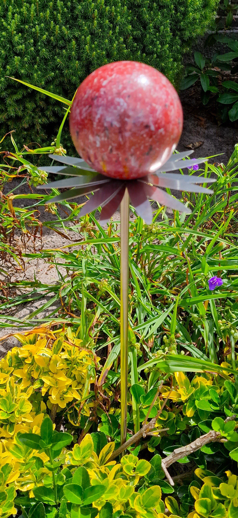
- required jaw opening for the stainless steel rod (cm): 0.8
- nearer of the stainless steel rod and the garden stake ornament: garden stake ornament
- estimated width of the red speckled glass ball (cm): 11.6
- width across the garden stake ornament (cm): 15.6
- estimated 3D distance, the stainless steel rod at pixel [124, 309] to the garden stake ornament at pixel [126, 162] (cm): 21.8
